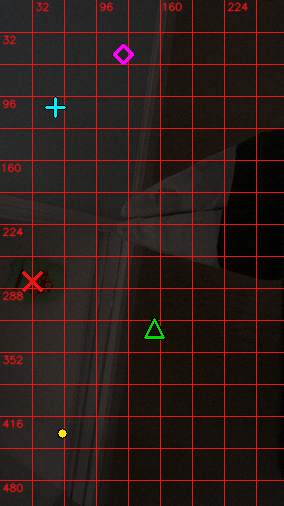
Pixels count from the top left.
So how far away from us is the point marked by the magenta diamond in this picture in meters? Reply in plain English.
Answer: The camera depth at the point marked by the magenta diamond is 0.558 meters.
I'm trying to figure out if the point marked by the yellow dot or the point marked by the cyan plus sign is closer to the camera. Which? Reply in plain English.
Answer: Comparing how far the point marked by the yellow dot and the point marked by the cyan plus sign are from the camera, the nearer is the point marked by the cyan plus sign.
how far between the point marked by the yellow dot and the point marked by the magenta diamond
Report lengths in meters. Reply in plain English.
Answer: The segment joining the point marked by the yellow dot and the point marked by the magenta diamond has a length of 0.949 meters.
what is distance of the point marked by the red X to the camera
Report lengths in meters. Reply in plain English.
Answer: The camera is separated from the point marked by the red X by 0.715 meters.
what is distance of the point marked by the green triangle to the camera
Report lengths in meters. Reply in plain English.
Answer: The estimated depth of the point marked by the green triangle from the camera is 0.734 meters.
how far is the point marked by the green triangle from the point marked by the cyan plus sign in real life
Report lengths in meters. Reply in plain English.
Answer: In the real scene, the point marked by the cyan plus sign and the point marked by the green triangle are separated by 0.558 meters, point to point.
